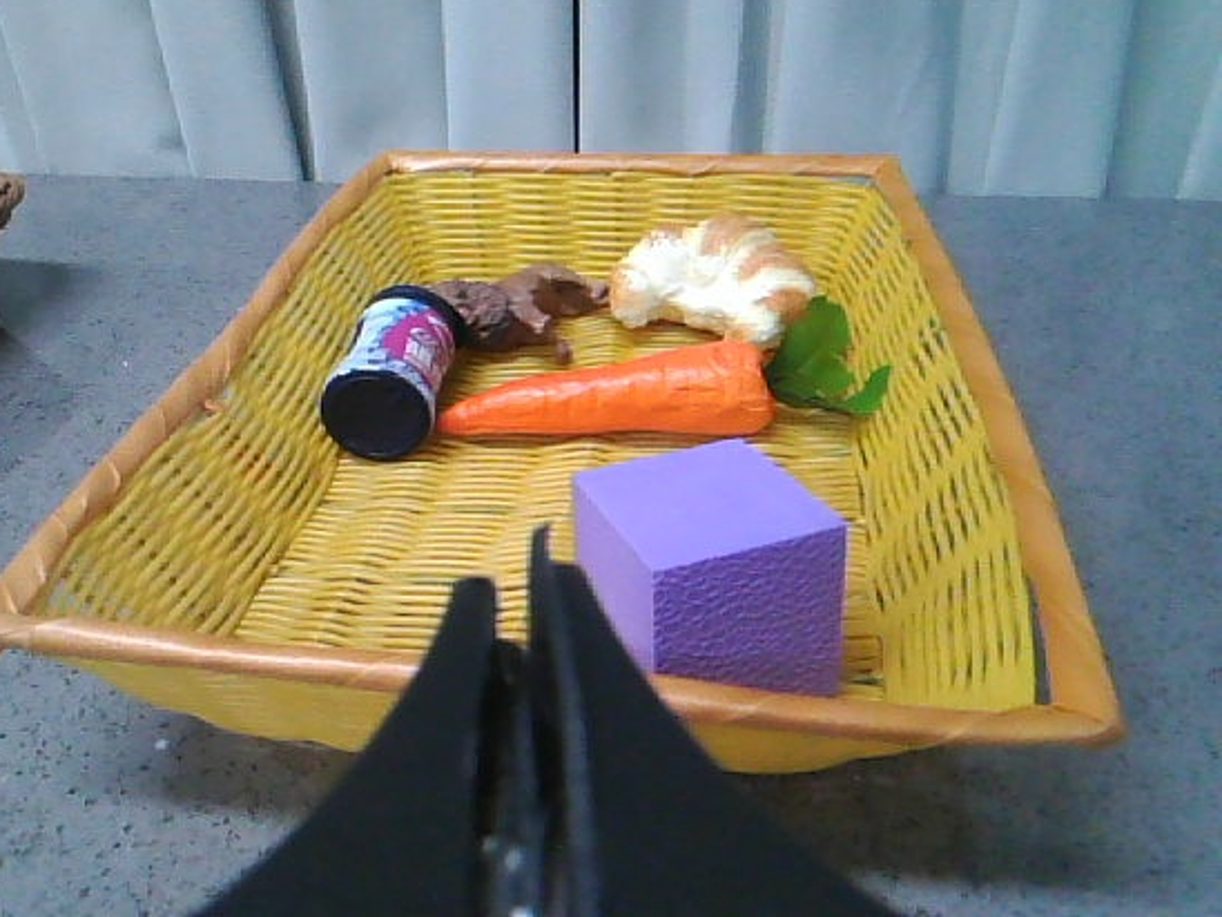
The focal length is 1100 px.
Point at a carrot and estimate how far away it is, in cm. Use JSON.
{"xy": [607, 393], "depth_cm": 45.8}
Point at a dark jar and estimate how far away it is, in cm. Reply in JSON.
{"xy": [391, 373], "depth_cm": 43.9}
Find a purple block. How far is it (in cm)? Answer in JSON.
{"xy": [712, 574], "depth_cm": 29.2}
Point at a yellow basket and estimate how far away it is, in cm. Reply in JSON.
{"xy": [357, 670], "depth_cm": 26.9}
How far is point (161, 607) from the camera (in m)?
0.350
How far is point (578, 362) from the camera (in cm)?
52.6
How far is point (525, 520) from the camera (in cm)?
42.5
